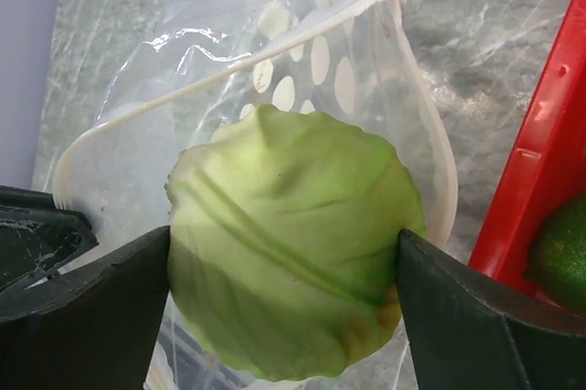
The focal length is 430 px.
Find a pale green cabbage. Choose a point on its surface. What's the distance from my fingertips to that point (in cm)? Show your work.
Where the fingertips would meet: at (282, 239), depth ≈ 14.9 cm
Pale green cabbage: at (294, 204), depth ≈ 12.5 cm
Ahead = object depth − fingertip depth = 12.5 − 14.9 = -2.4 cm
Right of the fingertips ≈ 0.5 cm
Down from the fingertips ≈ -1.3 cm
Straight-line distance = √(ahead² + right² + down²) = √((-2.4)² + 0.5² + (-1.3)²) = 2.8 cm
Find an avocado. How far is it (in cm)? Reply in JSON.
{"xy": [583, 247], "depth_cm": 17.7}
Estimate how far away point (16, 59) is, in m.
0.584
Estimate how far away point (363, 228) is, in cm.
13.0
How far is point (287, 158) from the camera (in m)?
0.128
